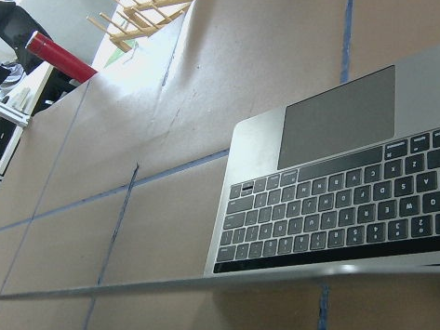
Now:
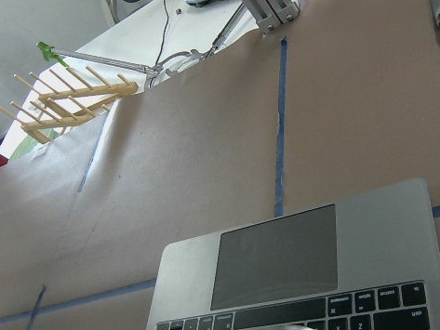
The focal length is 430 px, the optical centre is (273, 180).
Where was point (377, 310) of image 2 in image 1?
[431, 148]
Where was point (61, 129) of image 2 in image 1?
[145, 38]
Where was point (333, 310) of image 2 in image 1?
[389, 155]
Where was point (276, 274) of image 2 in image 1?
[339, 130]
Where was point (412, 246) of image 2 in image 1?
out of view
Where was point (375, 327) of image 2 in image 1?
[428, 163]
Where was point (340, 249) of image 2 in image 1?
[401, 101]
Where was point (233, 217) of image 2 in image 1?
[301, 88]
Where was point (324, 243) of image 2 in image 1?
[385, 98]
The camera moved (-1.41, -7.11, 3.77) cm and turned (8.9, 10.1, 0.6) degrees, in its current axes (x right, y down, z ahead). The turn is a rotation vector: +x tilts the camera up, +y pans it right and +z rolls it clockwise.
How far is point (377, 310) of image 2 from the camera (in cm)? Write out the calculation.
Match in image 1: (431, 148)
Lens distortion: small
Without the rotation = (431, 148) rotated by (-8.9, -10.1, -0.6) degrees = (349, 214)
Disparity in y = 214 - 310 = -96 px
Pixels from centre = 214 - 180 = 34 px
Depth = (focal length · move down - pixels from centre · move ahead) / disparity = (430 · (-7.11) - 34 · 3.77) / (-96) = (-3057.3 - 128.18) / (-96) = -3185.48 / (-96) = 33.2 cm
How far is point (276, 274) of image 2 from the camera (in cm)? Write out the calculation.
Match in image 1: (339, 130)
Lens distortion: small
Without the rotation = (339, 130) rotated by (-8.9, -10.1, -0.6) degrees = (262, 197)
Disparity in y = 197 - 274 = -77 px
Pixels from centre = 197 - 180 = 17 px
Depth = (focal length · move down - pixels from centre · move ahead) / disparity = (430 · (-7.11) - 17 · 3.77) / (-77) = (-3057.3 - 64.09) / (-77) = -3121.39 / (-77) = 40.5 cm
